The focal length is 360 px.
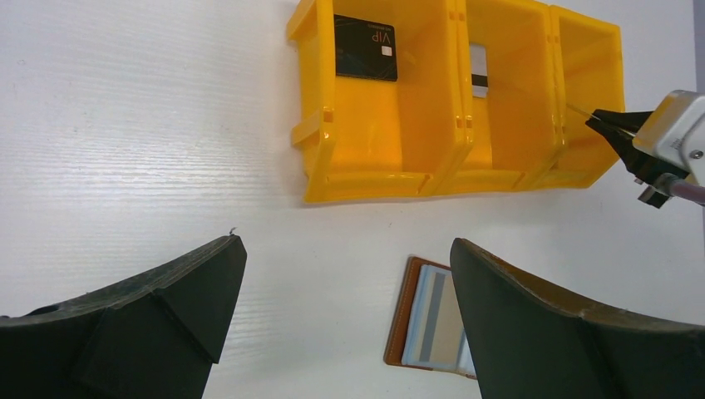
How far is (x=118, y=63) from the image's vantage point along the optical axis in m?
0.252

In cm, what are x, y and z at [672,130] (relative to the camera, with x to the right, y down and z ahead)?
(19.1, -4.5, 21.6)

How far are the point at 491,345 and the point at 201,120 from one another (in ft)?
0.839

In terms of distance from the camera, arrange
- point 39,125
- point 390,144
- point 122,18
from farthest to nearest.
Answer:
point 390,144, point 122,18, point 39,125

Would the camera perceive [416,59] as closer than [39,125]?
No

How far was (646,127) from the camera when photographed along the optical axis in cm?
23.3

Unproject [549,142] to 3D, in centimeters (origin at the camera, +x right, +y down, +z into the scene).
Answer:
(18.1, -5.8, 33.9)

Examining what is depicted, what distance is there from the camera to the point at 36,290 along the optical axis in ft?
0.745

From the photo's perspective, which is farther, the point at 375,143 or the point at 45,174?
the point at 375,143

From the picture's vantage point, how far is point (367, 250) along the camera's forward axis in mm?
335

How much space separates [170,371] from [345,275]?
235 millimetres

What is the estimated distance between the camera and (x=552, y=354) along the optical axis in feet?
0.229

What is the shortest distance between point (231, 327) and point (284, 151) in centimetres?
14.7

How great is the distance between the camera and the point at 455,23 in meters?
0.288

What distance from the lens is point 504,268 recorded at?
0.103 metres

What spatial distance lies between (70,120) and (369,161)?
22.6 cm

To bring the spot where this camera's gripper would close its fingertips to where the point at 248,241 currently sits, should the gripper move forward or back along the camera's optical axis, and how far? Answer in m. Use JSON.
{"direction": "forward", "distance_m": 0.138}

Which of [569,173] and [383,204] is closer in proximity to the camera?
[383,204]

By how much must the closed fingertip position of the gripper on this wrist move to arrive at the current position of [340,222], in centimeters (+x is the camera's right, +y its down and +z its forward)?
(-1.0, 0.0, 17.4)

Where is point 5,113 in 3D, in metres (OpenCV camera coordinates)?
(-0.221, -0.057, 0.224)

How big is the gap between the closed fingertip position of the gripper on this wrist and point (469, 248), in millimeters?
50

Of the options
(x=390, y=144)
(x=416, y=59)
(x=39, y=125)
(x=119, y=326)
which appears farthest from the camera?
(x=390, y=144)

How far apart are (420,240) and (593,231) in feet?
0.956

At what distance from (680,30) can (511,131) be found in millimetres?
531

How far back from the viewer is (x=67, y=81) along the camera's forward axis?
238 millimetres

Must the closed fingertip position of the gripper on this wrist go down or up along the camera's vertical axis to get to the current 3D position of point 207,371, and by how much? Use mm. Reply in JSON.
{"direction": "down", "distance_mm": 38}

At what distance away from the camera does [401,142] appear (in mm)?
348
